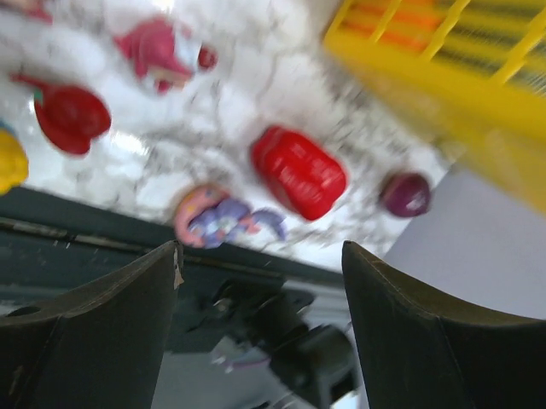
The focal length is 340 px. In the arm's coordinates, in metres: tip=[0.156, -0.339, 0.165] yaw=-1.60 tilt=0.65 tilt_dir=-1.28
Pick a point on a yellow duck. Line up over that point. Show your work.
Yellow duck: pixel (14, 162)
Going straight down, the gripper lands at: (144, 128)
Offset right in the image ≈ -0.078 m
Offset up in the image ≈ 0.023 m, after correcting for the viewing angle (in raw pixels, the point is below the landing spot)
Image right, in the arm's axes = (cos(yaw), sin(yaw)) = (cos(-1.60), sin(-1.60)) = (-0.029, -1.000)
Image up, in the arm's axes = (-sin(yaw), cos(yaw)) = (1.000, -0.029)
Move = offset right × image right + offset up × image up = -0.078 × (-0.029, -1.000) + 0.023 × (1.000, -0.029) = (0.025, 0.077) m
New position = tip + move = (0.156, -0.339) + (0.025, 0.077) = (0.181, -0.262) m
Distance to move = √(0.025² + 0.077²) = 0.081 m
Lined up before moving (within 0.02 m)? 0.081 ≥ 0.02, so no
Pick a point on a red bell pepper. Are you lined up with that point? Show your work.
Red bell pepper: pixel (305, 179)
Going straight down, the gripper lands at: (144, 128)
Offset right in the image ≈ 0.107 m
Offset up in the image ≈ -0.055 m
Image right, in the arm's axes = (cos(yaw), sin(yaw)) = (cos(-1.60), sin(-1.60)) = (-0.029, -1.000)
Image up, in the arm's axes = (-sin(yaw), cos(yaw)) = (1.000, -0.029)
Move = offset right × image right + offset up × image up = 0.107 × (-0.029, -1.000) + (-0.055) × (1.000, -0.029) = (-0.058, -0.105) m
New position = tip + move = (0.156, -0.339) + (-0.058, -0.105) = (0.098, -0.444) m
Distance to move = √((-0.058)² + (-0.105)²) = 0.120 m
Lined up (within 0.02 m)? 0.120 ≥ 0.02, so no
